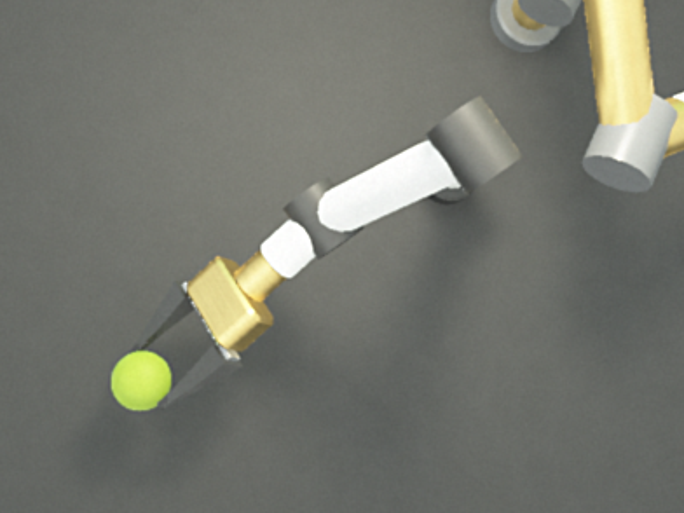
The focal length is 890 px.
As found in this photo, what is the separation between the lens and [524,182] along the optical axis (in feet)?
4.047

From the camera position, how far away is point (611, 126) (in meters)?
0.921

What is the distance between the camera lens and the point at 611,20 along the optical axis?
885 millimetres

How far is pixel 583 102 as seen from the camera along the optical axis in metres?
1.267

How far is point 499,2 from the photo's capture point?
48.30 inches

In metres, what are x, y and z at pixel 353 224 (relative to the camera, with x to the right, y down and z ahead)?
(0.012, -0.033, 0.903)

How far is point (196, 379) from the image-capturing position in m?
0.967

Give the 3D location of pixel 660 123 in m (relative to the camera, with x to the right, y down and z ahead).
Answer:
(0.332, -0.139, 0.912)

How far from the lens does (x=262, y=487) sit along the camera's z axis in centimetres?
111.7

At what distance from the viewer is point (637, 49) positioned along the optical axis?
892 mm

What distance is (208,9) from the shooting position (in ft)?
3.896

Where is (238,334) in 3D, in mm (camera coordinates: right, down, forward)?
(-109, 82, 944)
